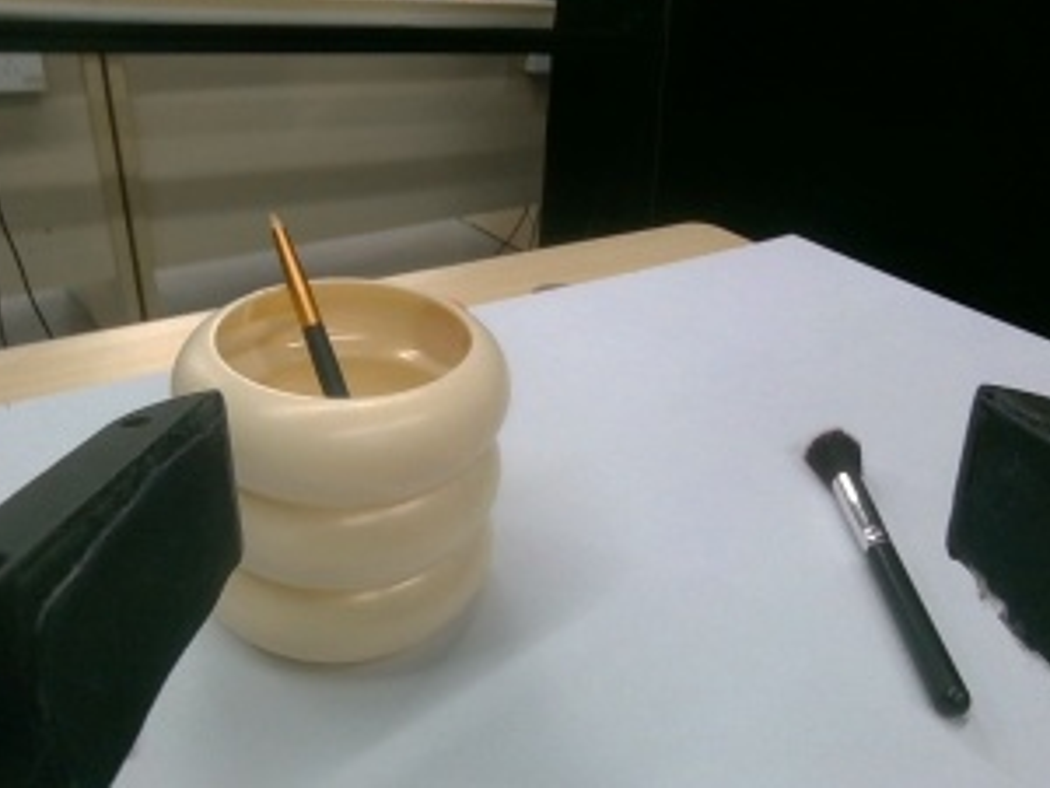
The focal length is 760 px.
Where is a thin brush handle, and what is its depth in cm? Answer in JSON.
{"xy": [306, 309], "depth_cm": 25.4}
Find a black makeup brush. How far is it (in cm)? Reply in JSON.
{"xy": [883, 569], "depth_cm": 30.2}
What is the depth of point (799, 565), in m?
0.310
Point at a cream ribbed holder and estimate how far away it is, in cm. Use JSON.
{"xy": [344, 464], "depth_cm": 20.2}
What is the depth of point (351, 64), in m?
1.541
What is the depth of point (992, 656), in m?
0.278
